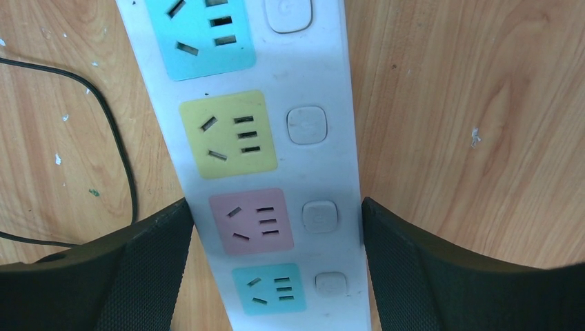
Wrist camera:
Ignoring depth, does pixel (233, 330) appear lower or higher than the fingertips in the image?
lower

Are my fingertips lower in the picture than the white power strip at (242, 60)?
yes

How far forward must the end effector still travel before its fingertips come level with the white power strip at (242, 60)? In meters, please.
roughly 0.008 m

